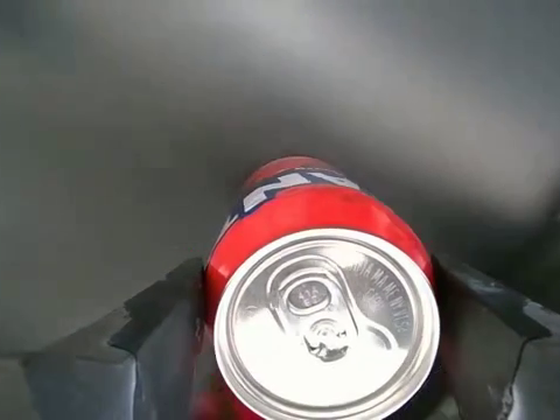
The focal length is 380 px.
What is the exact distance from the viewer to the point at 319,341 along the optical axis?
9.3cm

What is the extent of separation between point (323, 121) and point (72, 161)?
142mm

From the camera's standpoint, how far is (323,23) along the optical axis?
0.622ft

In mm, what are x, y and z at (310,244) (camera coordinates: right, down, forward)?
(7, 8, 88)

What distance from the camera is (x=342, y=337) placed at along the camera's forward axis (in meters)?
0.09

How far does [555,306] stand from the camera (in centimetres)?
18.8

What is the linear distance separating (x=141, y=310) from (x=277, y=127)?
14.8 centimetres

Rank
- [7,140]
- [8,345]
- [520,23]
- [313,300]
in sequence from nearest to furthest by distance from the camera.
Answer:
1. [313,300]
2. [520,23]
3. [7,140]
4. [8,345]

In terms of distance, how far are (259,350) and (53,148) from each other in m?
0.18

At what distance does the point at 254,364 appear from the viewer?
9.2cm

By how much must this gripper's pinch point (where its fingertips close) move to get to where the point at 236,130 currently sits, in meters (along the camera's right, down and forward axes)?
(-0.031, -0.062, 0.094)

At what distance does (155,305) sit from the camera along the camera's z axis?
0.07 m

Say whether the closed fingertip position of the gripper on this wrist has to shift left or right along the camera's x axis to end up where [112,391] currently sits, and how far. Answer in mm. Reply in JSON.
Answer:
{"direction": "left", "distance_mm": 30}

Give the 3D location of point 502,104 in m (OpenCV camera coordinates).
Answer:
(0.114, -0.054, 0.196)

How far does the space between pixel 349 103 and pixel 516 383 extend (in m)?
0.16

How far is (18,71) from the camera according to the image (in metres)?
0.20

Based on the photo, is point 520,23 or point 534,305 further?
point 520,23

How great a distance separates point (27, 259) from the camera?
0.22 meters

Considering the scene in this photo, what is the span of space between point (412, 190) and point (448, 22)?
85mm

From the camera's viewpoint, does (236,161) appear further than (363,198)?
Yes

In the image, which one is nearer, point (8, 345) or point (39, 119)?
point (39, 119)

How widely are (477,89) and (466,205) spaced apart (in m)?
0.06

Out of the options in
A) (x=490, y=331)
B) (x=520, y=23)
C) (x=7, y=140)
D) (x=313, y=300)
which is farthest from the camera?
(x=7, y=140)

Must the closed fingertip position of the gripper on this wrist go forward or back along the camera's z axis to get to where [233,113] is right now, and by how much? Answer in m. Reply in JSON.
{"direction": "forward", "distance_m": 0.092}

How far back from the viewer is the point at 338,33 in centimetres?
19.0

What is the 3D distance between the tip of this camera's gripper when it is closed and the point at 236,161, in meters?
0.11

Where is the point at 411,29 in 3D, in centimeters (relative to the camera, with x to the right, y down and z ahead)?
(6.5, -9.0, 18.9)
